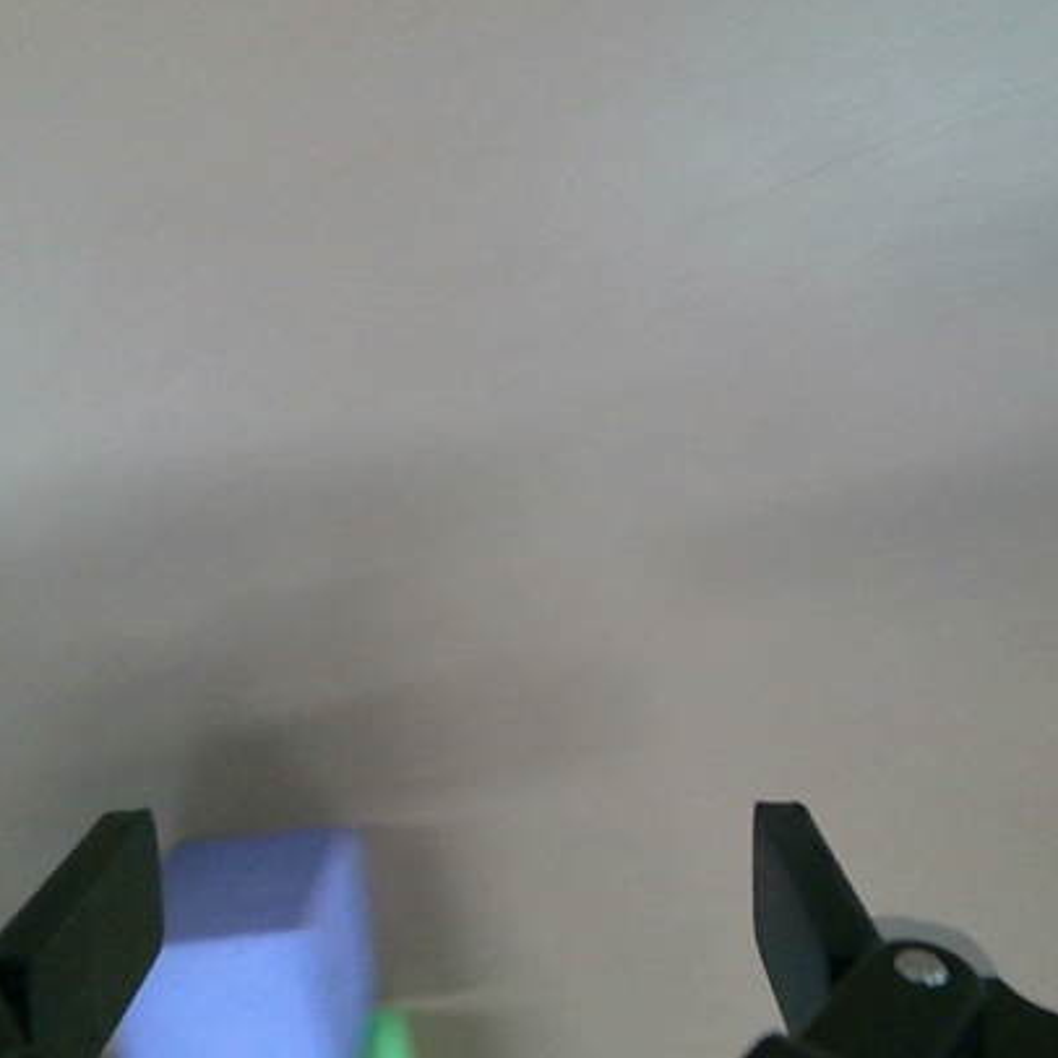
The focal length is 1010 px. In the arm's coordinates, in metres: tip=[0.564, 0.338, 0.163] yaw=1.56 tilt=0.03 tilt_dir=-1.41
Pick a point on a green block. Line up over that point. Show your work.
Green block: at (394, 1041)
Where the gripper would land: (501, 583)
Gap right in the image ~ -0.036 m
Gap up in the image ~ -0.154 m
Image right, in the arm's axes = (cos(yaw), sin(yaw)) = (cos(1.56), sin(1.56)) = (0.011, 1.000)
Image up, in the arm's axes = (-sin(yaw), cos(yaw)) = (-1.000, 0.011)
Move = gap right * image right + gap up * image up = -0.036 * (0.011, 1.000) + (-0.154) * (-1.000, 0.011) = (0.154, -0.038) m
New position = tip + move = (0.564, 0.338) + (0.154, -0.038) = (0.718, 0.300) m
Distance to move = sqrt(0.154**2 + (-0.038)**2) = 0.159 m
Lined up before moving (within 0.02 m)? 0.159 >= 0.02, so no
